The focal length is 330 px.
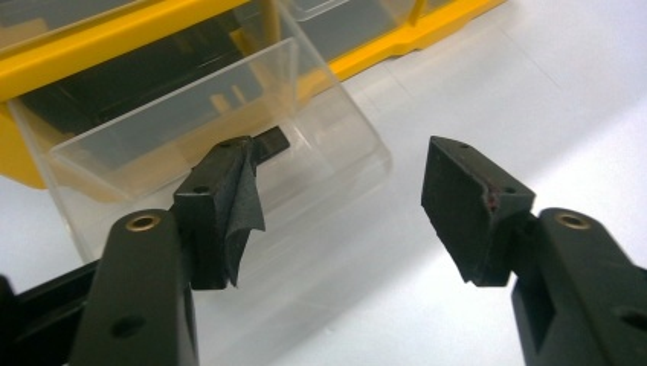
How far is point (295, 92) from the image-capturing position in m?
0.198

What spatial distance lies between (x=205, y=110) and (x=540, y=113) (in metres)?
0.265

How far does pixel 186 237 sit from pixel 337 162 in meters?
0.172

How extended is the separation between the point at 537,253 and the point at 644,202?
0.898ft

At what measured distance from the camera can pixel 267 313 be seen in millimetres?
206

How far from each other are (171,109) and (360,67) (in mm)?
155

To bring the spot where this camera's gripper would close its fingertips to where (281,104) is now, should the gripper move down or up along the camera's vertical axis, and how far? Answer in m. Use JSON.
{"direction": "up", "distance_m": 0.044}

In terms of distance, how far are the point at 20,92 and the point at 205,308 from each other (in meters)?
0.143

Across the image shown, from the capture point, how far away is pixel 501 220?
79mm

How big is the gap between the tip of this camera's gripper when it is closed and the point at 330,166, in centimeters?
13.5

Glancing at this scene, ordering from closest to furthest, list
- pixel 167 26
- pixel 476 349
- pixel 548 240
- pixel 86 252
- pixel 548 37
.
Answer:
pixel 548 240
pixel 86 252
pixel 167 26
pixel 476 349
pixel 548 37

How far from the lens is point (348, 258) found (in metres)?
0.222

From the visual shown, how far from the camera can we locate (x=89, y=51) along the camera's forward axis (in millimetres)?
124

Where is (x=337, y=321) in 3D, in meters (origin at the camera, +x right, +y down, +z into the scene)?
(0.009, 0.087, 0.209)

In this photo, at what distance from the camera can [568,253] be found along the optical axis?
6.5cm

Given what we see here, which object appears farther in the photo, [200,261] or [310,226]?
[310,226]

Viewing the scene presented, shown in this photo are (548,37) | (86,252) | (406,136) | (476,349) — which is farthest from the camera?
(548,37)

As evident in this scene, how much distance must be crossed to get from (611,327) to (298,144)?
21.1cm

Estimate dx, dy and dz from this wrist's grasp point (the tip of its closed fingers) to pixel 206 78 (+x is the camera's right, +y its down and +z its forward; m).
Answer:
(-0.055, -0.041, 0.035)

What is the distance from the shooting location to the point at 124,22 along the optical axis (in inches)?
4.95

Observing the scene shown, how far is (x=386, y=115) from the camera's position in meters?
0.260

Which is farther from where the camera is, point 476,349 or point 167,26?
point 476,349

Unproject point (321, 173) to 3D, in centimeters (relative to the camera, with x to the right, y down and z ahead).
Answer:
(-0.2, -0.7, 24.0)

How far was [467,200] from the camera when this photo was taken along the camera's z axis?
89 millimetres

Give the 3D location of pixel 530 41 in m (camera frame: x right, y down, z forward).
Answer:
(0.188, -0.129, 0.299)

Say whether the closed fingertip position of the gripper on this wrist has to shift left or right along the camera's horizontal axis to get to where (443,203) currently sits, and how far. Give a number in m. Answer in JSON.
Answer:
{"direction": "right", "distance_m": 0.032}
